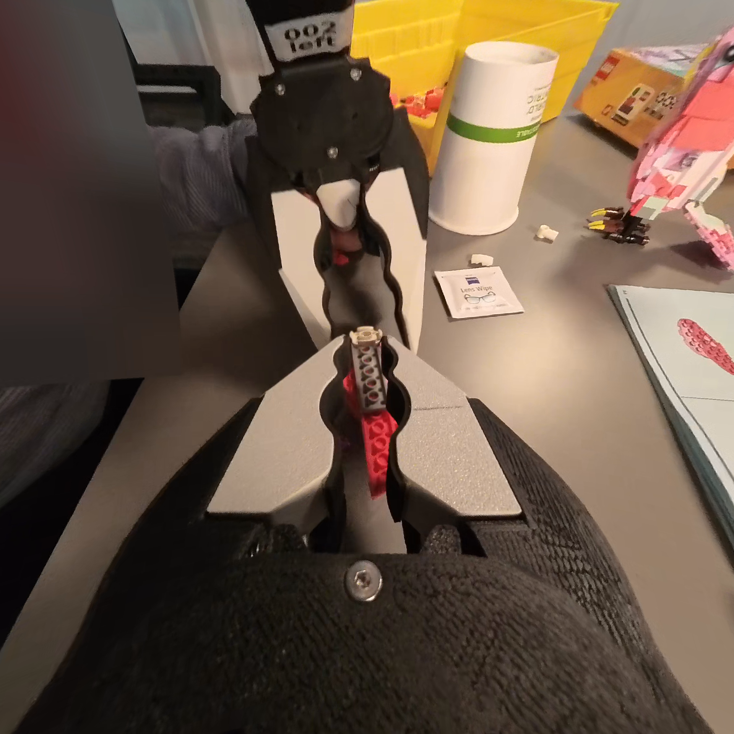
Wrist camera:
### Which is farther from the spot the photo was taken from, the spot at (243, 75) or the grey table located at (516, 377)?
spot at (243, 75)

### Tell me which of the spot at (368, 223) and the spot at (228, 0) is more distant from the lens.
spot at (228, 0)

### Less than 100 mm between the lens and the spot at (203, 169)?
no

